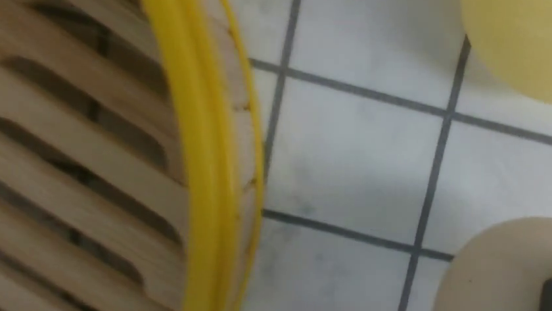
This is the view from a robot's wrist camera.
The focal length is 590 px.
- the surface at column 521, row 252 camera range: 110mm
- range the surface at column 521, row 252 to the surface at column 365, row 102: 71mm
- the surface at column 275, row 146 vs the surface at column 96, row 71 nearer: the surface at column 96, row 71
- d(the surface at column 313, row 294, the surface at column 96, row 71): 86mm
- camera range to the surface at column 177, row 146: 146mm
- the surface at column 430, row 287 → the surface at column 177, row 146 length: 85mm
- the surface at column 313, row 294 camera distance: 176mm
